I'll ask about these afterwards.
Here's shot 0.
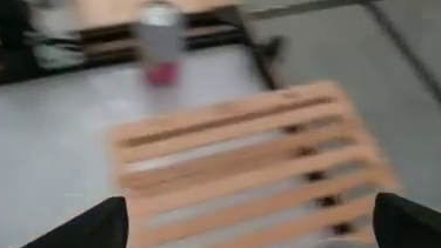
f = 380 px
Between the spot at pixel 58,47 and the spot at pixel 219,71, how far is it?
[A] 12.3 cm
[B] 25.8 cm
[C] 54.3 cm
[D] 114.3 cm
B

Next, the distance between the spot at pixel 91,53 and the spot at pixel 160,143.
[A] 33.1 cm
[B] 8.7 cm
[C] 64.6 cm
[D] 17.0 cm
A

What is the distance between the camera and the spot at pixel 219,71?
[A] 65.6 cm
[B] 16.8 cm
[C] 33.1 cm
A

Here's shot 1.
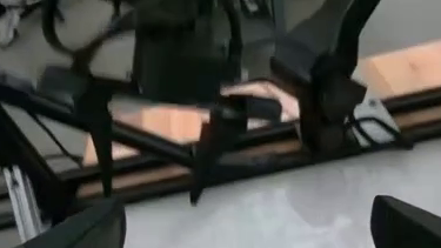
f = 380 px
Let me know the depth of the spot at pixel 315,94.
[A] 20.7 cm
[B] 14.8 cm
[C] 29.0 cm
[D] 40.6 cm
D

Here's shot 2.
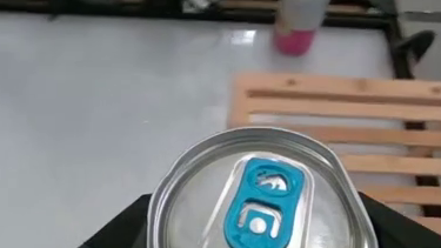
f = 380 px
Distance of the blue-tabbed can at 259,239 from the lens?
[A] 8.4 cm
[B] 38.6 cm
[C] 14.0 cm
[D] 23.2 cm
A

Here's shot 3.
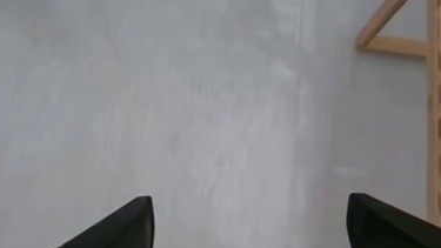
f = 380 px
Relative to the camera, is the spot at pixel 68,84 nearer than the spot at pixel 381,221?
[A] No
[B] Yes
A

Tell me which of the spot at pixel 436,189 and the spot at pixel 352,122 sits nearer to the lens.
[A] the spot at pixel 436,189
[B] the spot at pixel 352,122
A

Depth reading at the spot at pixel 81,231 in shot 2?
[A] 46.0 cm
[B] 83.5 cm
A

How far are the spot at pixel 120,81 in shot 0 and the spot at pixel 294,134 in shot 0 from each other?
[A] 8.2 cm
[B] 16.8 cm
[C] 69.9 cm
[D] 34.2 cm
D

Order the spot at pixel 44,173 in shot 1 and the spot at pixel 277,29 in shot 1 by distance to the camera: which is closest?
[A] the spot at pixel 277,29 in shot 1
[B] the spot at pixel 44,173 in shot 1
B

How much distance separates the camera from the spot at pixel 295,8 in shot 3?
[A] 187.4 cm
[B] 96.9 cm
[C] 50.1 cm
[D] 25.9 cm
C

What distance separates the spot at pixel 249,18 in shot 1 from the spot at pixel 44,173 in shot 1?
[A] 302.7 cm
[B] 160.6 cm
B

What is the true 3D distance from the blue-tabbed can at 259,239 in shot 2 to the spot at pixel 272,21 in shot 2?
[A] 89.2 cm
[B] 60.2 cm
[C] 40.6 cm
B

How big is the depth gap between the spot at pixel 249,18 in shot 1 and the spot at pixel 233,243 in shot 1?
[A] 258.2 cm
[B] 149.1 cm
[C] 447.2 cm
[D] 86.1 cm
B

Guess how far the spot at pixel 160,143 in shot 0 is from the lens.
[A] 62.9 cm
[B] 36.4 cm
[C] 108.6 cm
B

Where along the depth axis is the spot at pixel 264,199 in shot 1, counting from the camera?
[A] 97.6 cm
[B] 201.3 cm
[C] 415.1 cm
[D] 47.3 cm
D

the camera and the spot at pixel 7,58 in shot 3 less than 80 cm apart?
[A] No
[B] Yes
B

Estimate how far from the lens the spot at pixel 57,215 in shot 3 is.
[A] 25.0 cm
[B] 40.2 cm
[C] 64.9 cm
B

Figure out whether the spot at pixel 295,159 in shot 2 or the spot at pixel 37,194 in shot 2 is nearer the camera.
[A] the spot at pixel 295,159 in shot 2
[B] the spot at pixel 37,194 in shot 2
A

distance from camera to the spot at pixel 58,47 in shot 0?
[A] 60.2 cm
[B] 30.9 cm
A

